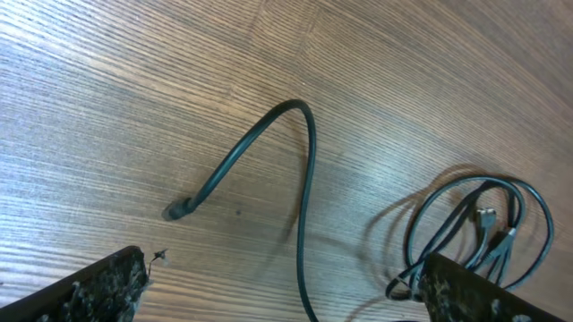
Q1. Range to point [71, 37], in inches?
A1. 6.4 inches

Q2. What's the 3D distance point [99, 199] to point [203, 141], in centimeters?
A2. 7.9 centimeters

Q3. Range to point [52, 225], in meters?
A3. 0.190 meters

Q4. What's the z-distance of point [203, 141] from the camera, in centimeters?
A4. 20.5 centimeters

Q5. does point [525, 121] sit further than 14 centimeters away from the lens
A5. Yes

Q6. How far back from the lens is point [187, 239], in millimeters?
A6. 222 millimeters

